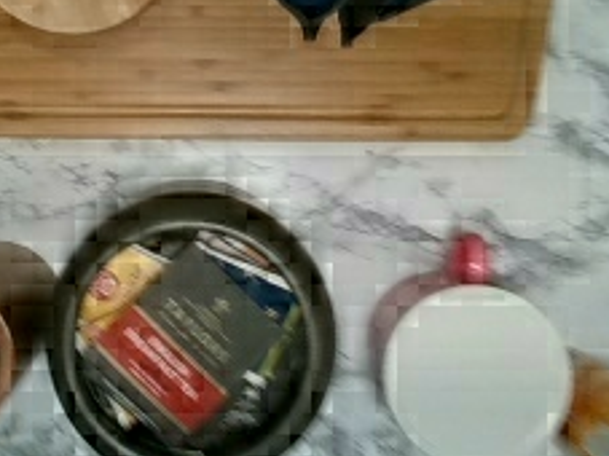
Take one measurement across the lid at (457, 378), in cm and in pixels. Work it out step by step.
Actual size ≈ 11.2 cm
Opposite edges: (384, 378), (570, 378)
Apparent size = 570 - 384 = 186 px
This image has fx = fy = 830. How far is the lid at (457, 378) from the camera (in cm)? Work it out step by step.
Depth = focal length · actual size / apparent size = 830 · 11.2 / 186 = 50.0 cm
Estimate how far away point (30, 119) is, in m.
0.57
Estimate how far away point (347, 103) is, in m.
0.57
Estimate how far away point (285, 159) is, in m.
0.58
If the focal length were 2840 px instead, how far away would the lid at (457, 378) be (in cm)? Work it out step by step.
Depth = focal length · actual size / apparent size = 2840 · 11.2 / 186 = 171.0 cm
